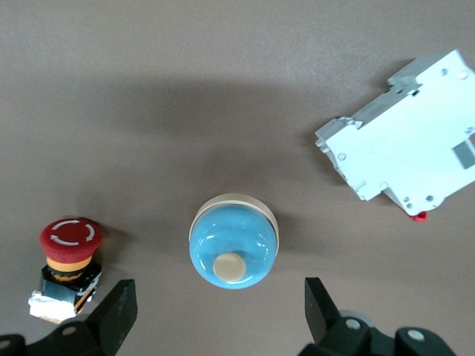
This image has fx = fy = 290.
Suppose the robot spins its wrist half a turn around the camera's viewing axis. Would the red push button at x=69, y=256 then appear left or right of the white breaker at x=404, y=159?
right
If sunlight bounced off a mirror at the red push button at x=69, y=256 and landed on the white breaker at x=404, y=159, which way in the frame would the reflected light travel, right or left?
right
